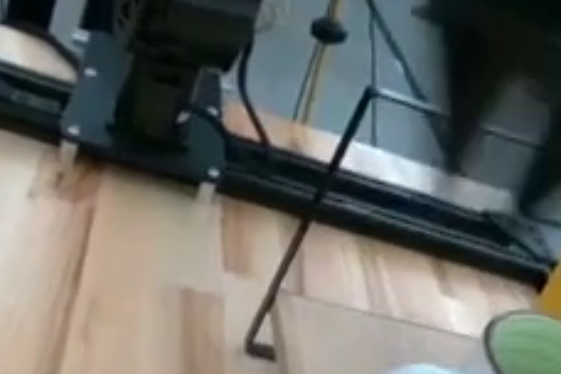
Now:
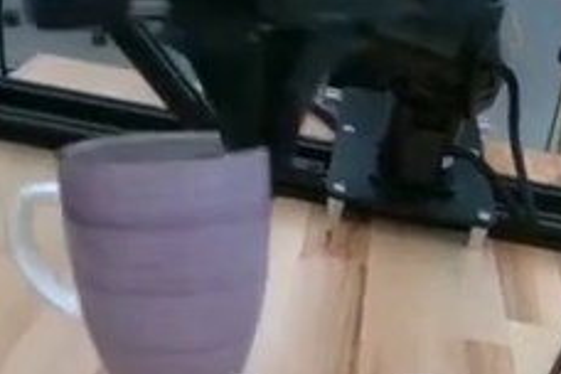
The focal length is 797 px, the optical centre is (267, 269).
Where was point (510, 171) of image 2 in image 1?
[247, 132]
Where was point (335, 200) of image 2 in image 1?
[69, 143]
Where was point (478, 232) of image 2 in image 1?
[207, 187]
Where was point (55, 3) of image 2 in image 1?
moved
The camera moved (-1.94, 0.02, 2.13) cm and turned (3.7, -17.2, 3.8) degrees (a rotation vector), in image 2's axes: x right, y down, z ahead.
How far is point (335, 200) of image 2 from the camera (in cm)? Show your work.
Match in image 1: (69, 143)
Lens distortion: small
Corrected for the turn = (69, 143) rotated by (-3.7, 17.2, -3.8) degrees = (307, 204)
Shift in x = 307 - 335 = -28 px
Pixels from centre = 307 - 267 = 40 px
Depth = (focal length × move right - pixels from centre × move ahead) / shift = (797 × (-1.94) - 40 × 2.13) / (-28) = (-1546.18 - 85.2) / (-28) = -1631.38 / (-28) = 58.3 cm
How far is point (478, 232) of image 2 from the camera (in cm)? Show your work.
Match in image 1: (207, 187)
Lens distortion: small
Corrected for the turn = (207, 187) rotated by (-3.7, 17.2, -3.8) degrees = (445, 234)
Shift in x = 445 - 478 = -33 px
Pixels from centre = 445 - 267 = 178 px
Depth = (focal length × move right - pixels from centre × move ahead) / shift = (797 × (-1.94) - 178 × 2.13) / (-33) = (-1546.18 - 379.14) / (-33) = -1925.32 / (-33) = 58.3 cm
